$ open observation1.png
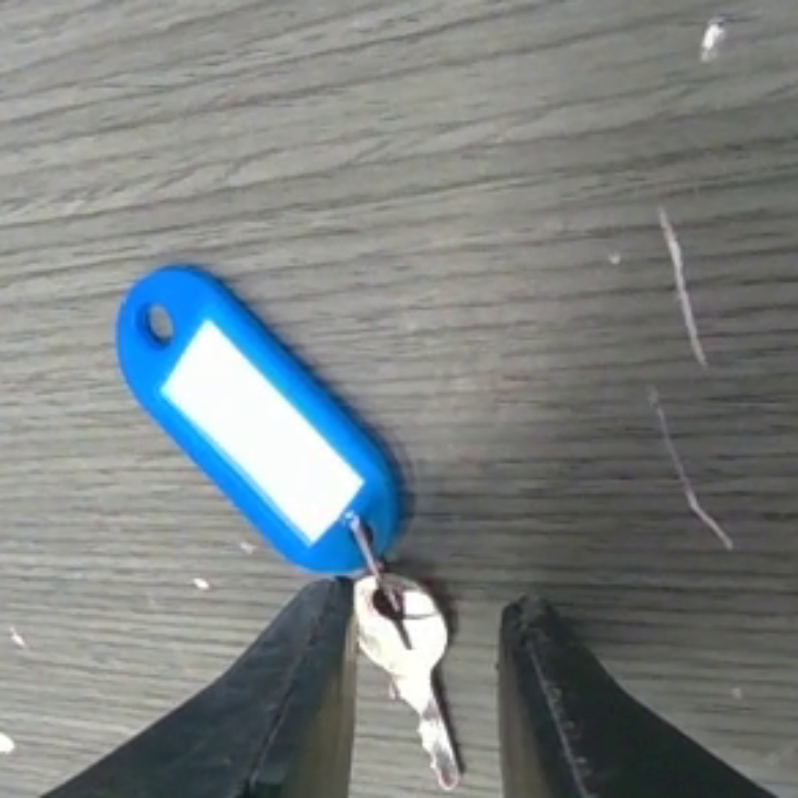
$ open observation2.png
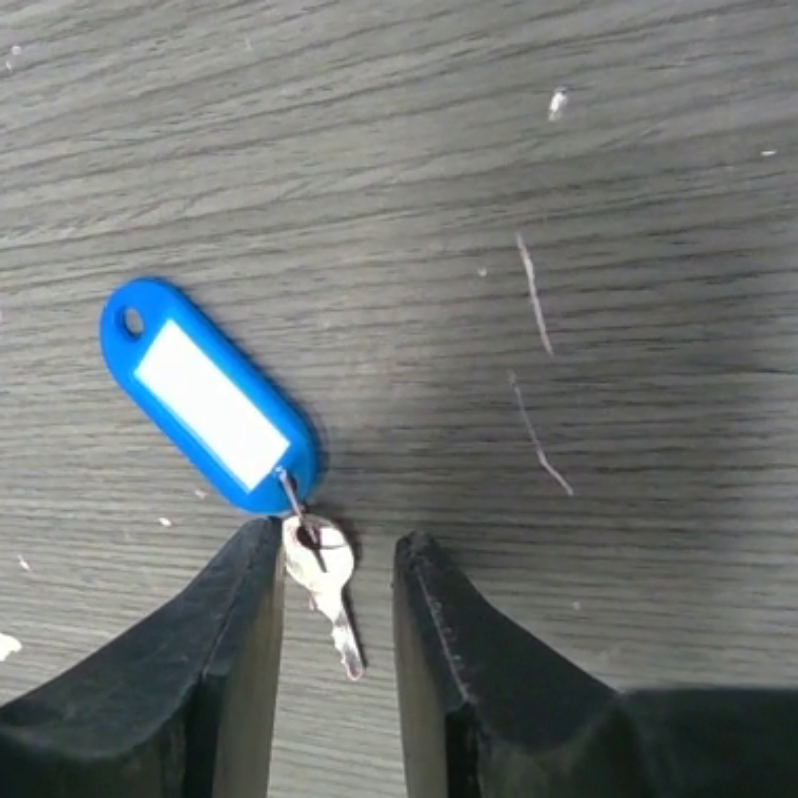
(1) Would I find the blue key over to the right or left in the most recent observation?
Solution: left
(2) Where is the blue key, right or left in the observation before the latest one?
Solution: left
